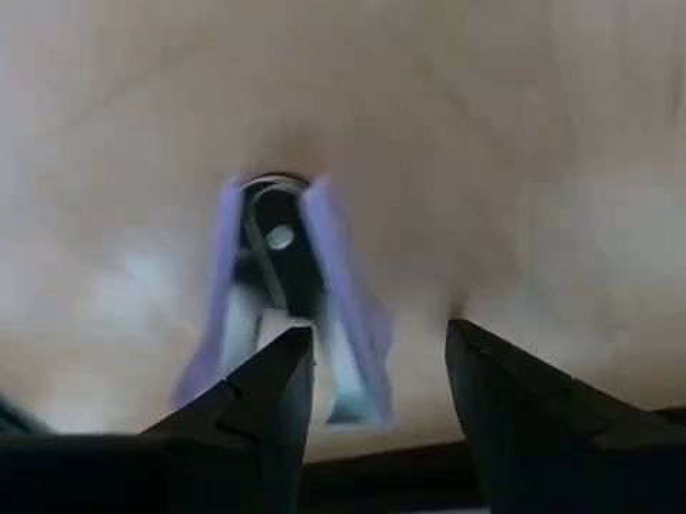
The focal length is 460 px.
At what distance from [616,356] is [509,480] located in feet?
0.198

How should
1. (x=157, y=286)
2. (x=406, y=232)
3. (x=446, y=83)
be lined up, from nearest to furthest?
(x=446, y=83) → (x=406, y=232) → (x=157, y=286)

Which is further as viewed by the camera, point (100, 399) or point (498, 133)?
point (100, 399)

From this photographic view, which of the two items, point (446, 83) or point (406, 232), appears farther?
point (406, 232)

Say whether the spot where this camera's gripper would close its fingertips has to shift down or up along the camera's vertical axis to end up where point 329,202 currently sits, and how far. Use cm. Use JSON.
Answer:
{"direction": "up", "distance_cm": 3.0}

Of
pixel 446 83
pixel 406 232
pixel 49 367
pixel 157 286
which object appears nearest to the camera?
pixel 446 83

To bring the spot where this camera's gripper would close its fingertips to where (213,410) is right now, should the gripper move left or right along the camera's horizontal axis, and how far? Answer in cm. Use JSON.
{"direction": "left", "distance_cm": 2.6}

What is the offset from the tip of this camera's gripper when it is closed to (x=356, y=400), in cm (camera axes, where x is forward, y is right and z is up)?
(2.5, -0.4, -2.3)

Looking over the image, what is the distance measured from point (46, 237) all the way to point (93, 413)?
0.291ft

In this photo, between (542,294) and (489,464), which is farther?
(542,294)

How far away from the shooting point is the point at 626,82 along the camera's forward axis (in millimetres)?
76

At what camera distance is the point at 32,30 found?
0.268 ft

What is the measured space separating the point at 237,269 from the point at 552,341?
80 millimetres

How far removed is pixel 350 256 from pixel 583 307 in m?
0.056

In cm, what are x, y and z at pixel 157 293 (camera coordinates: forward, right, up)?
(12.3, -5.0, -1.0)

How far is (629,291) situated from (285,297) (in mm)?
78

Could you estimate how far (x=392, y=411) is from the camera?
14.3cm

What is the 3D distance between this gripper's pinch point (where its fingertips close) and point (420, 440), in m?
0.061

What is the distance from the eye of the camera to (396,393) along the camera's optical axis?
0.450 ft

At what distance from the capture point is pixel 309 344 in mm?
92

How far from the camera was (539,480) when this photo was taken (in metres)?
0.067

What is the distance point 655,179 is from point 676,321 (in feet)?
0.136

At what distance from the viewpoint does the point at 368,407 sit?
137 mm

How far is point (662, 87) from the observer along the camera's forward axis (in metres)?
0.076

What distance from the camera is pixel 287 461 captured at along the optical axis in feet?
0.250

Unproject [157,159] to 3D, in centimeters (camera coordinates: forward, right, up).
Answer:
(9.6, -3.9, 2.1)

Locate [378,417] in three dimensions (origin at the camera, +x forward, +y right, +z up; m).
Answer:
(0.142, 0.011, -0.049)
